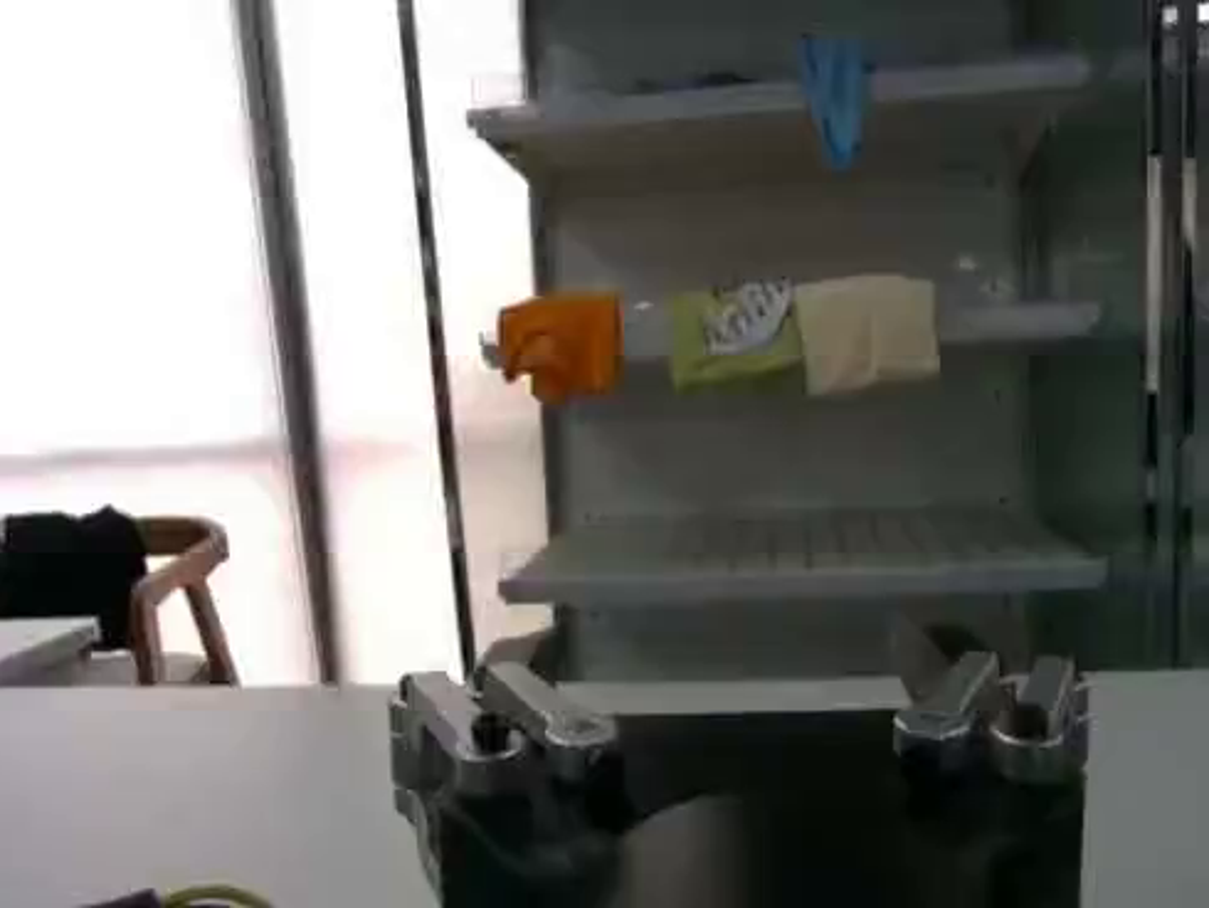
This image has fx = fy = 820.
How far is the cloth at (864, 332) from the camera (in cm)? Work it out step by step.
Real span ≈ 18.6 cm
Edges: (803, 341), (934, 322)
Span in pixels = √((934 − 803)² + (341 − 322)²) = 132 px
Depth = focal length × real span / span in pixels = 820 × 18.6 / 132 = 115.5 cm
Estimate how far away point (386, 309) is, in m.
1.865
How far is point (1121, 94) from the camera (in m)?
1.056
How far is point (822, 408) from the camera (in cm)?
153.8
